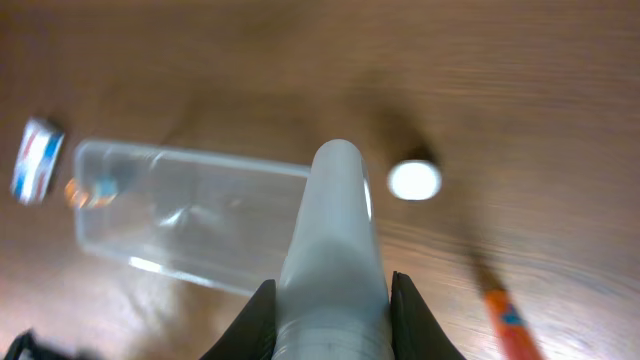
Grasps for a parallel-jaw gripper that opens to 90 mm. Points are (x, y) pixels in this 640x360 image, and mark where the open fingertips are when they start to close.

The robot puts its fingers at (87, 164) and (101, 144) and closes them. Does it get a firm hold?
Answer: No

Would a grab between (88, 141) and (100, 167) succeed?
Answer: Yes

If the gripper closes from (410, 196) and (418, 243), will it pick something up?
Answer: No

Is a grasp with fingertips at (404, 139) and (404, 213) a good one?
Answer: Yes

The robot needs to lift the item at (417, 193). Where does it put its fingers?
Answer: [[383, 169], [449, 184]]

